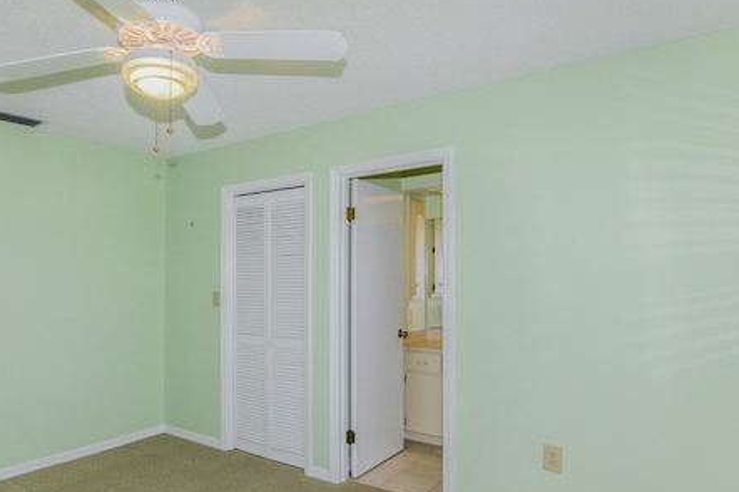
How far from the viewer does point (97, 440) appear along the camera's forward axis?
11.8 ft

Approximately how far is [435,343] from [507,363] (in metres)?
1.54

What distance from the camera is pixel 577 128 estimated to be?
262 centimetres

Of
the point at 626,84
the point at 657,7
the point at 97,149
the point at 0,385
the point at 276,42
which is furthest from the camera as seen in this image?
the point at 97,149

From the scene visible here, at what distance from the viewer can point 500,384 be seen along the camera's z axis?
8.87 feet

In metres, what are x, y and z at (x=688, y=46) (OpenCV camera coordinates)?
(1.37, -0.86, 2.41)

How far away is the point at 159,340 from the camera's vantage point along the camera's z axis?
414 centimetres

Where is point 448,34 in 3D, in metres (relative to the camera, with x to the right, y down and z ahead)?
(0.33, -0.90, 2.26)

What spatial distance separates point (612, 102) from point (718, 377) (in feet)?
4.27

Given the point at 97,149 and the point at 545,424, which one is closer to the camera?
the point at 545,424

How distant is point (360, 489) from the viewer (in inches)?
122

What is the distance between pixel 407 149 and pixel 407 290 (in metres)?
1.83

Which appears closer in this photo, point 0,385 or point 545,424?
point 545,424

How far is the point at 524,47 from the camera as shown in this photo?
95.6 inches

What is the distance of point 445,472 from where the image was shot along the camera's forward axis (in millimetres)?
2816

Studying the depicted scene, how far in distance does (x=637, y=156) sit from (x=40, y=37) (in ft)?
8.88

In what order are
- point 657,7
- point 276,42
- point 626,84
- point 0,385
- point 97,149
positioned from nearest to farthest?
point 276,42, point 657,7, point 626,84, point 0,385, point 97,149

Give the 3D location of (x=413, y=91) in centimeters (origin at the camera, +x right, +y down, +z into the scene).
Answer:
(23, -86, 292)

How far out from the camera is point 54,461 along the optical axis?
3.30 metres

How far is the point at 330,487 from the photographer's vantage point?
311 centimetres

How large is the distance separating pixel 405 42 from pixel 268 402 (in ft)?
8.51

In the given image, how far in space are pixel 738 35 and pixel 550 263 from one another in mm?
1180
